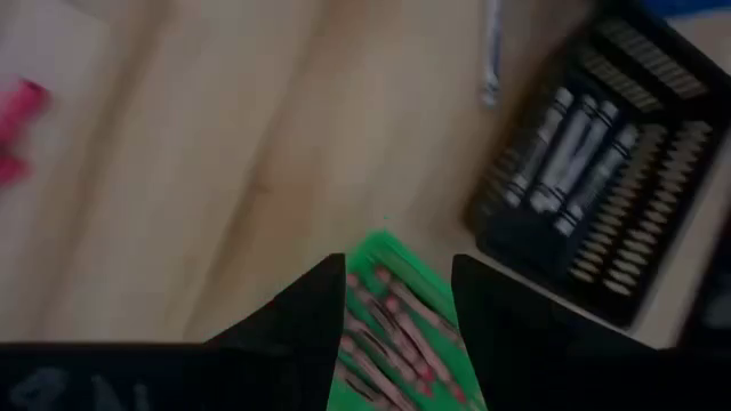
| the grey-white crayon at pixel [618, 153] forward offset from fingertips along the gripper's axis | 152 mm |
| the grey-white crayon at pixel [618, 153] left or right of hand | Right |
